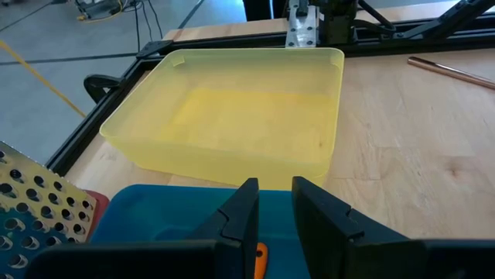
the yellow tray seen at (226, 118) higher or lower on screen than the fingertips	higher
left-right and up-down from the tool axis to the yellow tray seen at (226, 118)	0.044 m left, 0.035 m down
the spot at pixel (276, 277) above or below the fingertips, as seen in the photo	below
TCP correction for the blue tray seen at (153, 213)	0.100 m left, 0.087 m down
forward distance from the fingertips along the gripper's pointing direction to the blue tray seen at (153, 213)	0.100 m
